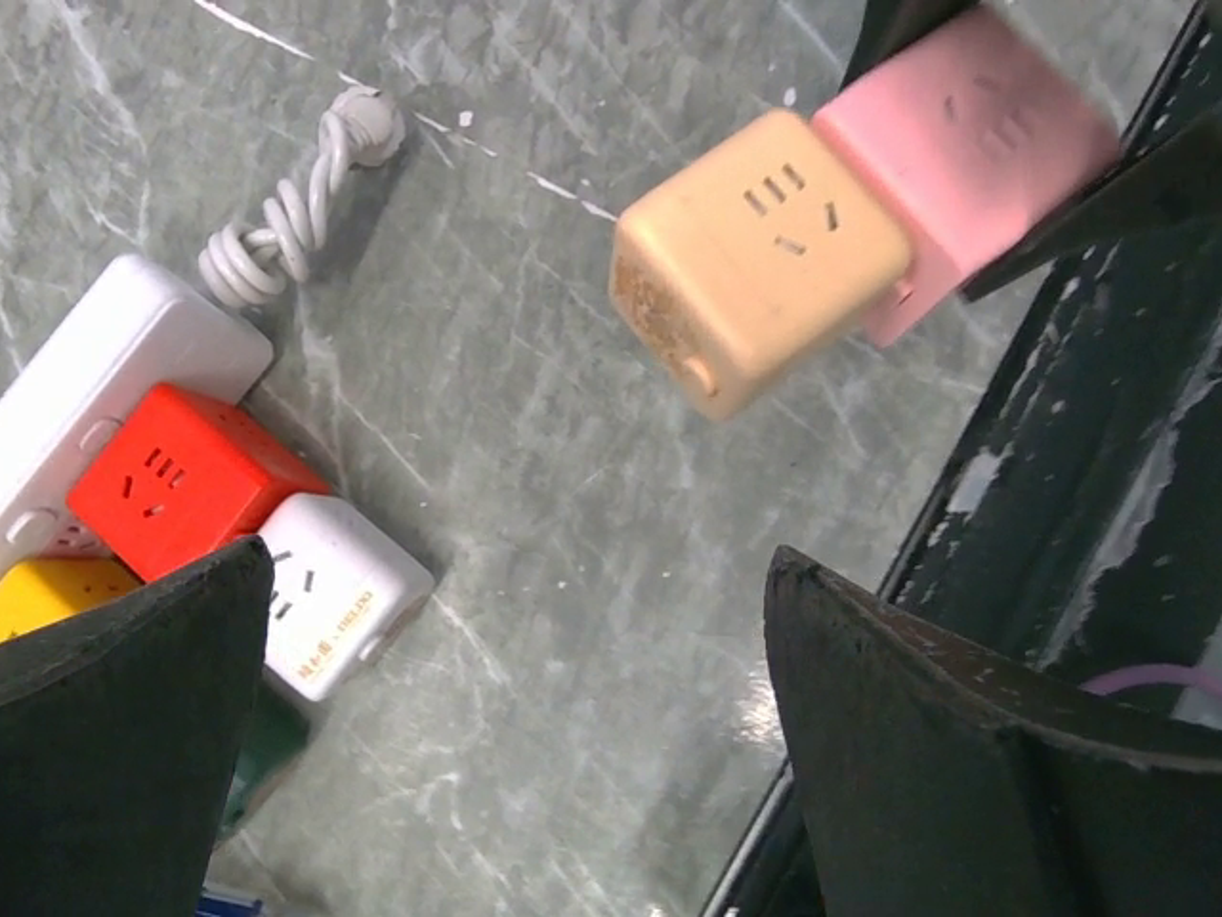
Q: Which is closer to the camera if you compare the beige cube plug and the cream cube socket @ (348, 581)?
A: beige cube plug
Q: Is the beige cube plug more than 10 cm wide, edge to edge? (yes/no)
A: No.
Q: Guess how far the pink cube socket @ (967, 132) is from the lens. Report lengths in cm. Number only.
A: 21.1
